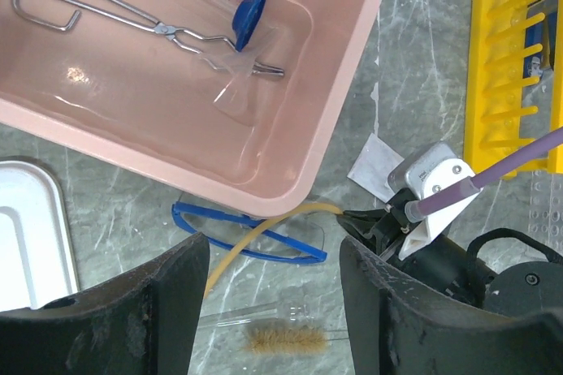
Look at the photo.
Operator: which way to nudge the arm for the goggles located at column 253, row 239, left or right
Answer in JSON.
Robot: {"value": "left"}
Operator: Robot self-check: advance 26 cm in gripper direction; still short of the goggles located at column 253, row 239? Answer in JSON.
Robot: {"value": false}
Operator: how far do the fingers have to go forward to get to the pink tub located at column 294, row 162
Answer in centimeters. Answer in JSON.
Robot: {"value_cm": 9.0}
